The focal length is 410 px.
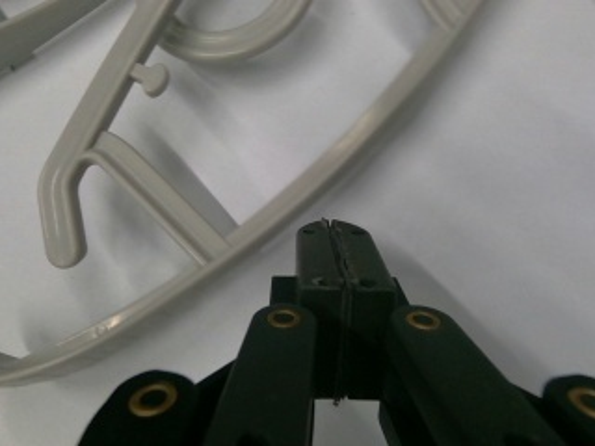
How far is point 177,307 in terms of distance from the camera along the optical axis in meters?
0.12

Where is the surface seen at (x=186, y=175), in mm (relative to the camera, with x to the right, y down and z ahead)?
(-38, -16, 137)

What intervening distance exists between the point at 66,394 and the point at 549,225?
150 mm

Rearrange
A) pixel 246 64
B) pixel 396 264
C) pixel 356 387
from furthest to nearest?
pixel 246 64 → pixel 396 264 → pixel 356 387

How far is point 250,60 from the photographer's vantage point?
148mm

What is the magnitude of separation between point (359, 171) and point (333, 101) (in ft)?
0.09

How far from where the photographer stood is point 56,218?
117 millimetres

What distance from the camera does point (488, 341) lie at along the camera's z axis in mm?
108

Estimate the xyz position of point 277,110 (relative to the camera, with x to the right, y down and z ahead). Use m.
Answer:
(-0.007, -0.039, 0.140)

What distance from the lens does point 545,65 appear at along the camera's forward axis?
132 mm

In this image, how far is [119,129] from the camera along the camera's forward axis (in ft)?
0.48

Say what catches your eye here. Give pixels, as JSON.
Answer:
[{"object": "hanger", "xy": [268, 212]}]

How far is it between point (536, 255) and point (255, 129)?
0.310ft

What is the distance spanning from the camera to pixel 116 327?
0.12 m

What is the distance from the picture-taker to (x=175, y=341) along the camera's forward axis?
0.392 feet

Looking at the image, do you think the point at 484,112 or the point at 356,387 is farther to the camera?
the point at 484,112

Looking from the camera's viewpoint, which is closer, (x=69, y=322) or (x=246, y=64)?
(x=69, y=322)

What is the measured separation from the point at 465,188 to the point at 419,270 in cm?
2.9
